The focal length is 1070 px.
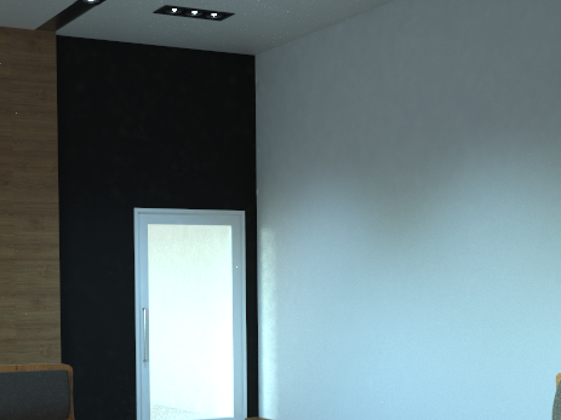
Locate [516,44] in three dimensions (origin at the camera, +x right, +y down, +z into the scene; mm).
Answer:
(1641, -1146, 7851)

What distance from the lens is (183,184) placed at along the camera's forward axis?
34.1 ft

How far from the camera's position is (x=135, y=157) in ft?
33.2

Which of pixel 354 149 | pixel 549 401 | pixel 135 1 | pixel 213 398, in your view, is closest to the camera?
pixel 549 401

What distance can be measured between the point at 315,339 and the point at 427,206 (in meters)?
1.93

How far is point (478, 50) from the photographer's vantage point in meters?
8.18

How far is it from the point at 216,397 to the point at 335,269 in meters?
1.90

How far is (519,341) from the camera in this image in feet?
25.2

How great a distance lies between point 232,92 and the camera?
1074 cm

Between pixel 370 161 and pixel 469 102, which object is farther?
pixel 370 161

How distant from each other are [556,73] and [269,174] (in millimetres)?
3699

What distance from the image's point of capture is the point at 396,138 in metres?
8.95

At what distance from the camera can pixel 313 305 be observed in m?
9.89

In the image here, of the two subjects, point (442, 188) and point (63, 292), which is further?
point (63, 292)

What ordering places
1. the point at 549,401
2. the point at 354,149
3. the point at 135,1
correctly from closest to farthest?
1. the point at 549,401
2. the point at 135,1
3. the point at 354,149

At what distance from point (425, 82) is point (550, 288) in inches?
81.4

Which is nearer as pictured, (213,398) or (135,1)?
(135,1)

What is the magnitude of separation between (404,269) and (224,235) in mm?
2398

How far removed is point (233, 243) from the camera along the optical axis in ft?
34.9

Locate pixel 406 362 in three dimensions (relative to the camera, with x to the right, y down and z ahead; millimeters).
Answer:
(1017, 1237, 8721)

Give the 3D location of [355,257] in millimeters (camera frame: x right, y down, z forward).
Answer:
(644, 413, 9367)

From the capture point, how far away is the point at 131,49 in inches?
401

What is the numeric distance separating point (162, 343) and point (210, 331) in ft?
1.74
